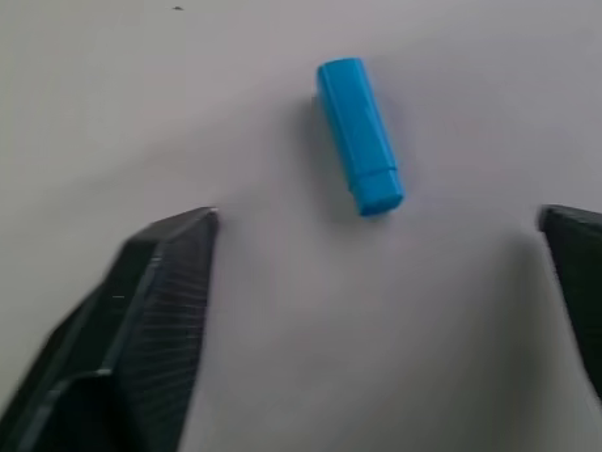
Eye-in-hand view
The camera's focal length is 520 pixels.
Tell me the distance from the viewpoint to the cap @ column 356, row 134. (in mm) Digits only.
106
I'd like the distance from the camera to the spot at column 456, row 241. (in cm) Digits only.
10.6
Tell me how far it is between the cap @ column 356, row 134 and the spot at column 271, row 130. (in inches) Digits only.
0.8
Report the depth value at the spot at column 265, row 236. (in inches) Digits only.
4.2
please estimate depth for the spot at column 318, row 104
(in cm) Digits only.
11.7
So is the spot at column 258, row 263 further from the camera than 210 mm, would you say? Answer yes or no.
No
